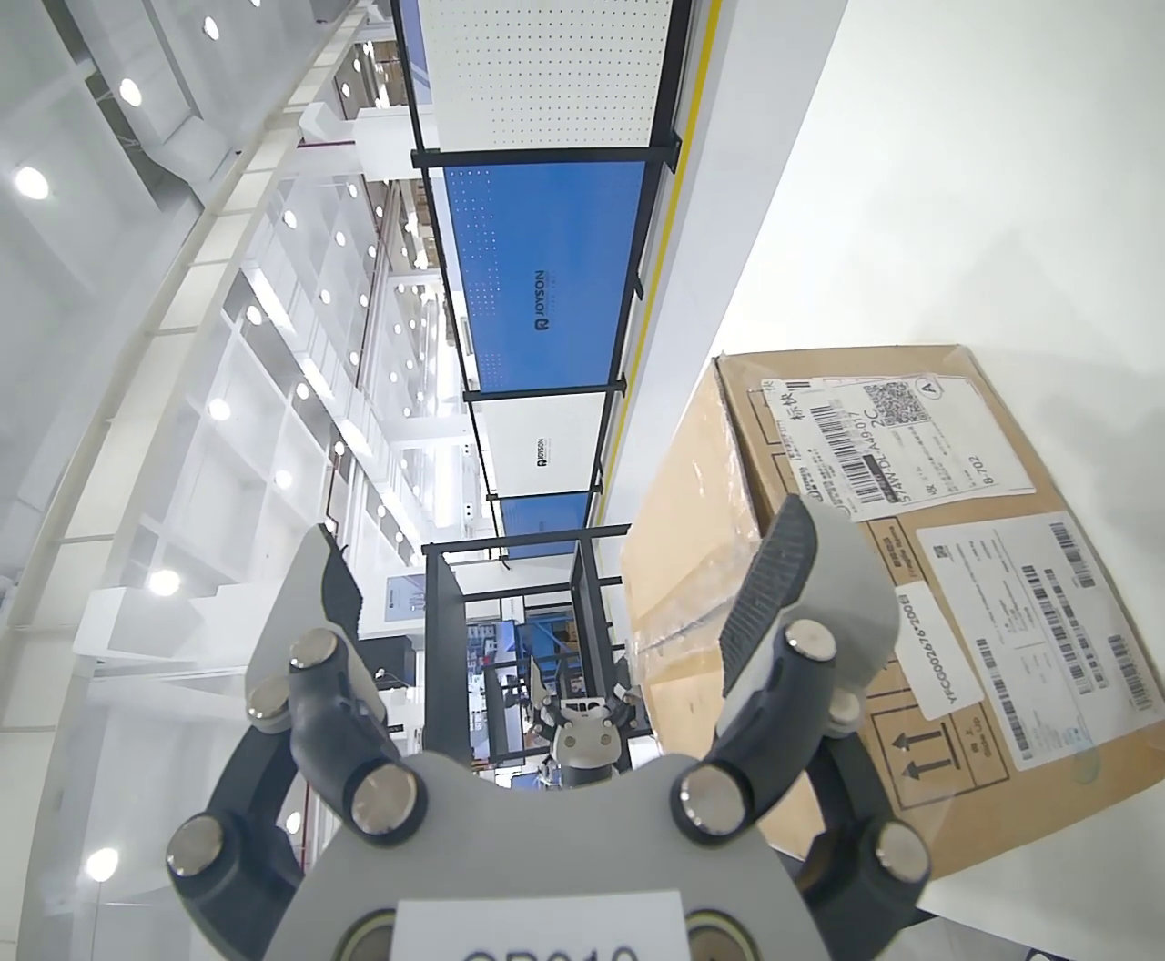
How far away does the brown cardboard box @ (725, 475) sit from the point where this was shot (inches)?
~9.4 inches
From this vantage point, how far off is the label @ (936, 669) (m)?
~0.172 metres
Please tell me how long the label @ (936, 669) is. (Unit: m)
~0.051 metres
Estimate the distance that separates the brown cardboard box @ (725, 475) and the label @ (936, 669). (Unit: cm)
~12.3 centimetres
